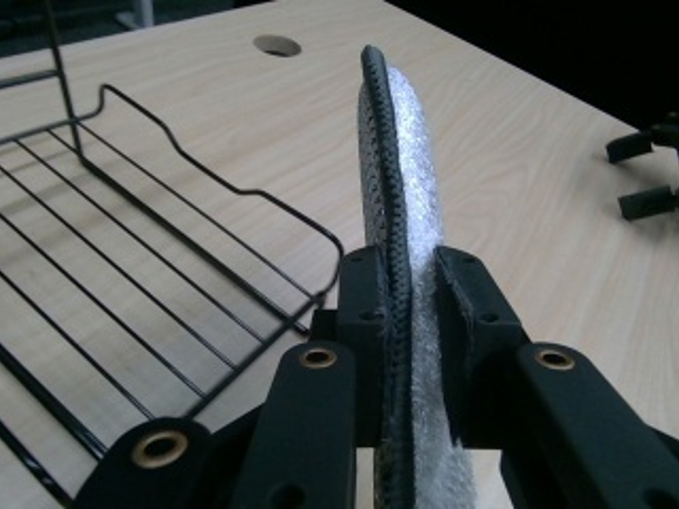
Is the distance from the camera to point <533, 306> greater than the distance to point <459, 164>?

No

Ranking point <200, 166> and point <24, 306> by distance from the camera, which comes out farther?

Point <200, 166>

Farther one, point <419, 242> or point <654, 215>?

Point <654, 215>

